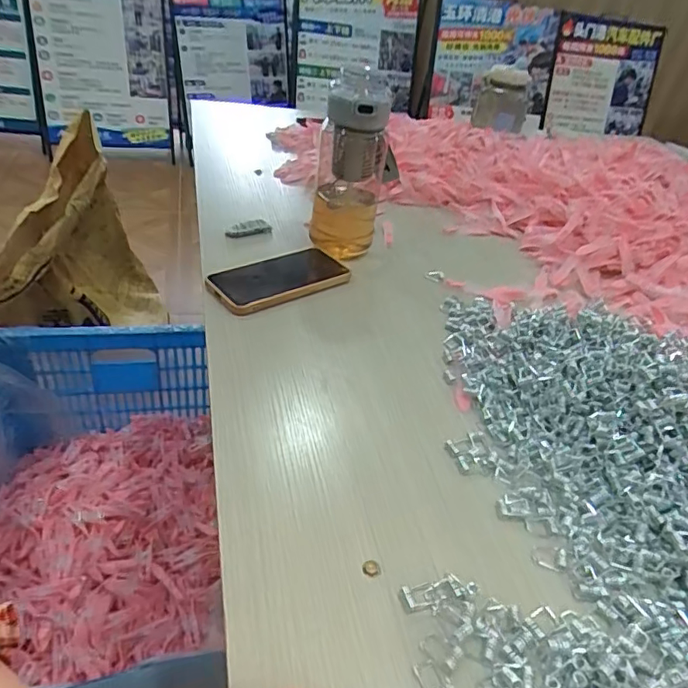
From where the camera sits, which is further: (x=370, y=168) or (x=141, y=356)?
(x=141, y=356)

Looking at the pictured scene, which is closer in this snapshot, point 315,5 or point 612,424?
point 612,424

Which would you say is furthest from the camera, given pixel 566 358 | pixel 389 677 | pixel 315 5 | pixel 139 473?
pixel 315 5

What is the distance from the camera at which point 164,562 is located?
2.989 ft

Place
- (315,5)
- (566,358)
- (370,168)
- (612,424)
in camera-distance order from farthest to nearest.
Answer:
(315,5)
(370,168)
(566,358)
(612,424)

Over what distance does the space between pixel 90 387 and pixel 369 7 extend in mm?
2159

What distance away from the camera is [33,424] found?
1048 mm

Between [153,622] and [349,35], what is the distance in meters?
2.493

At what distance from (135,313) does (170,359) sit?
443 mm

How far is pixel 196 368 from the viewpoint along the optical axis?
111.8 cm

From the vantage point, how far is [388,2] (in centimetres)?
245.6

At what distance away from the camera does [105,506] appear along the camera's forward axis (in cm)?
95.6

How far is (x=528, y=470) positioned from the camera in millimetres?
427

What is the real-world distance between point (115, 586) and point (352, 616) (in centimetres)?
70.1

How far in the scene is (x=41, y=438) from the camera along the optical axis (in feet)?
3.532

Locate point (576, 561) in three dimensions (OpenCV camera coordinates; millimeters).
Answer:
(160, 149, 369)

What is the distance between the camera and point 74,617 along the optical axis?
0.827 metres

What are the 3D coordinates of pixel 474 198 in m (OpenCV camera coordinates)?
(0.209, -0.232, 0.858)

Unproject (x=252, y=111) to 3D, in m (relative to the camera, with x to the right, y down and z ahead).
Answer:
(-0.211, -0.538, 1.245)

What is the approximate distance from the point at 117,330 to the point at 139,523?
0.360 metres

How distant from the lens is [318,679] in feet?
0.976

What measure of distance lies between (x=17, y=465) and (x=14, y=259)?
0.396m

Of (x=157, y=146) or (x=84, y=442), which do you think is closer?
(x=84, y=442)
